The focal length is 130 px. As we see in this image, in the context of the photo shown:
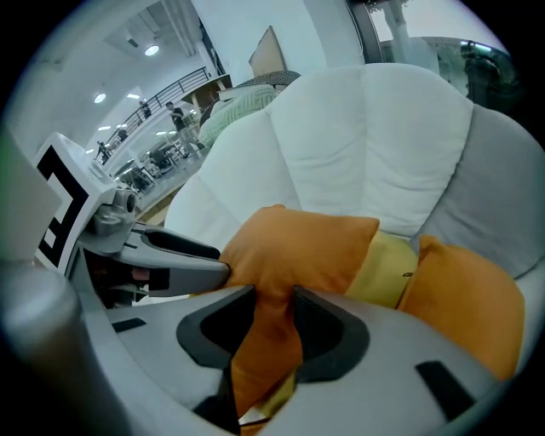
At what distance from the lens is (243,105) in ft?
1.03

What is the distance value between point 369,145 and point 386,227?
0.16 m

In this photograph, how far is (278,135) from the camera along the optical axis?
0.27 metres

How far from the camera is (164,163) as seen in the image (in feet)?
10.16

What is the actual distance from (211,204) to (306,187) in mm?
235

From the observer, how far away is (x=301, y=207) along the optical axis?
0.980ft

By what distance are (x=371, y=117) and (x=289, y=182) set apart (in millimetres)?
216

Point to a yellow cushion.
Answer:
(387, 267)

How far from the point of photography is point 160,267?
68 mm

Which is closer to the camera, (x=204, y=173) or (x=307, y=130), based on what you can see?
(x=307, y=130)

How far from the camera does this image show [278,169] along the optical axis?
282 mm

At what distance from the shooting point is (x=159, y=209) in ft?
3.84

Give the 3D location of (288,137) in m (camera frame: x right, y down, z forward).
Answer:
(0.035, -0.188, 0.256)

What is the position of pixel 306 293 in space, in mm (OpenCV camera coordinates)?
(26, 56, 90)

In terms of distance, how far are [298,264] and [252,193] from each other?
222 mm

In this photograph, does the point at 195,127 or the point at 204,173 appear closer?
the point at 204,173

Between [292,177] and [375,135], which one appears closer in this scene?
[375,135]

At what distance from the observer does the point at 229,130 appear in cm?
30.0
